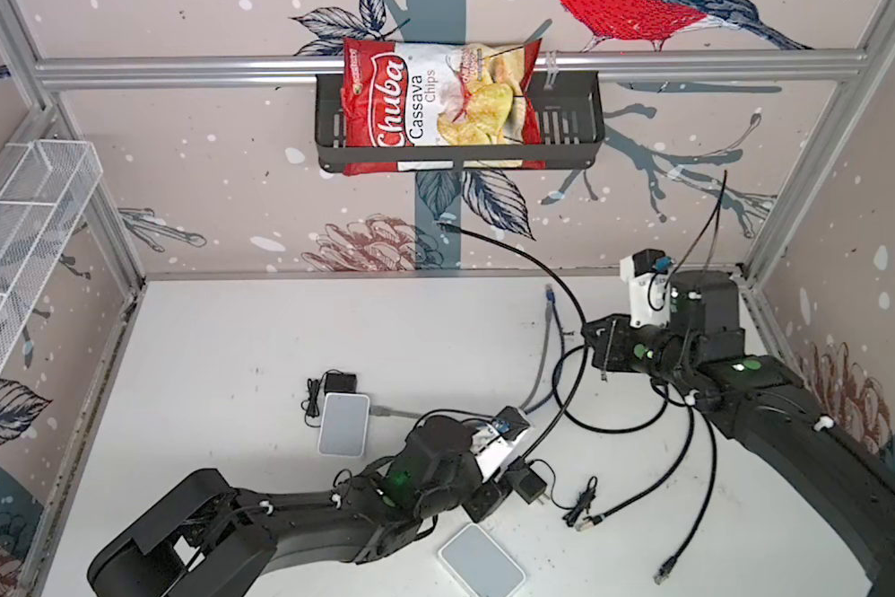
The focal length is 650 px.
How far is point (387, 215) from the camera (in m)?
1.21
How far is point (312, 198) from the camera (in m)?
1.18
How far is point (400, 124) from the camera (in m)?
0.91
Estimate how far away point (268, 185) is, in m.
1.15
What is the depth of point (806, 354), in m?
1.13
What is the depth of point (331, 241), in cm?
124.2
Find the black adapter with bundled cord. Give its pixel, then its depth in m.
(333, 381), 1.051 m
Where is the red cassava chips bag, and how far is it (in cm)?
(395, 92), 90.7 cm
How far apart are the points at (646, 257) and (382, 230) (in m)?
0.58
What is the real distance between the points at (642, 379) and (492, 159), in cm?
45.6
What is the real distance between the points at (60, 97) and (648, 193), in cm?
98.7
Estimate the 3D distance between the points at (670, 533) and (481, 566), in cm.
27.3
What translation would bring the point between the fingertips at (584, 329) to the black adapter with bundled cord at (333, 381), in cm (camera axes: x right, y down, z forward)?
-35.6, 8.4, 18.3
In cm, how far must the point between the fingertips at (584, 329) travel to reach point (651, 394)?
13.5
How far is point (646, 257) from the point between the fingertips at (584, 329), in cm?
14.0
